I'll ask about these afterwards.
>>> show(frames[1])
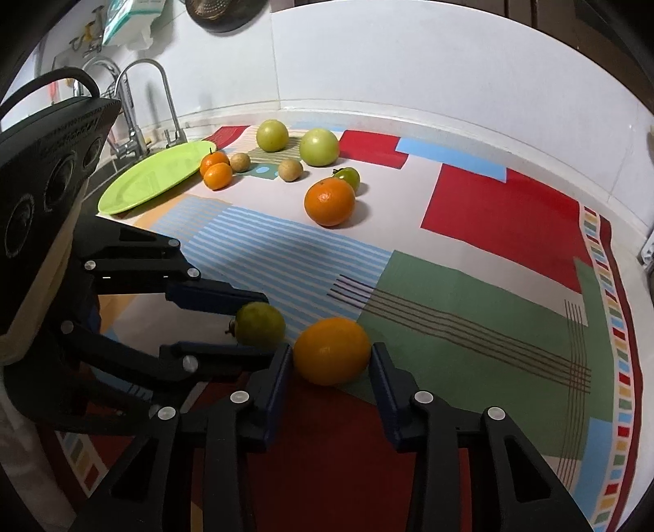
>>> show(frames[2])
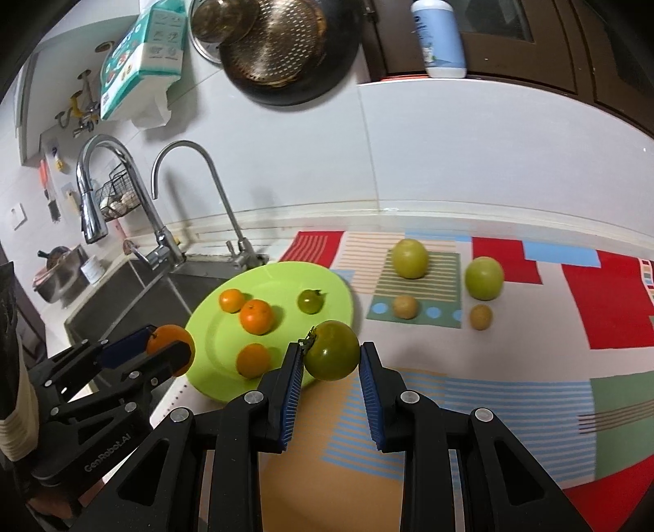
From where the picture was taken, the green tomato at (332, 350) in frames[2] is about 10.6 centimetres away.
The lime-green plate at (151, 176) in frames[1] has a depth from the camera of 32.2 centimetres.
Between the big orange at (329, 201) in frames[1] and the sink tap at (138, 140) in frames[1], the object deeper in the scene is the sink tap.
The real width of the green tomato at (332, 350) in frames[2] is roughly 2.6 centimetres.
